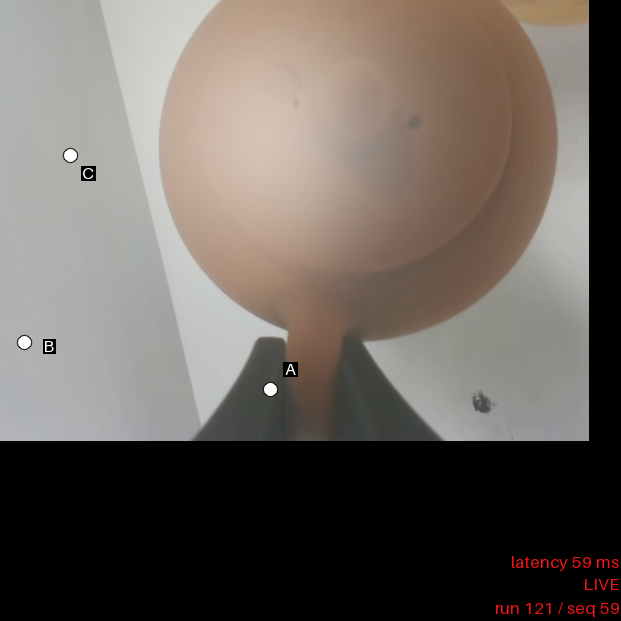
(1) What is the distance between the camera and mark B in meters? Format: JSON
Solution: {"result_m": 0.390}
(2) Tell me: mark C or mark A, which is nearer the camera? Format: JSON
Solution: {"result": "mark A"}
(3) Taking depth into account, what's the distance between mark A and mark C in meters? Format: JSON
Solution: {"result_m": 0.375}
